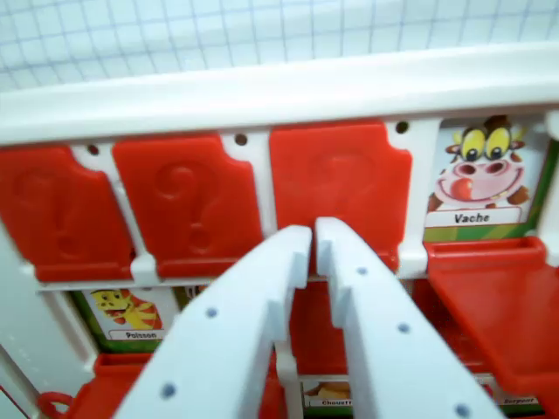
What is the depth value of the Vache card? Use a full sentence.
In this image, the depth of the Vache card is roughly 0.067 m.
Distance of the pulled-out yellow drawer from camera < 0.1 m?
I don't see the pulled-out yellow drawer anywhere in the frame.
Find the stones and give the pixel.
I don't see any stones in this image.
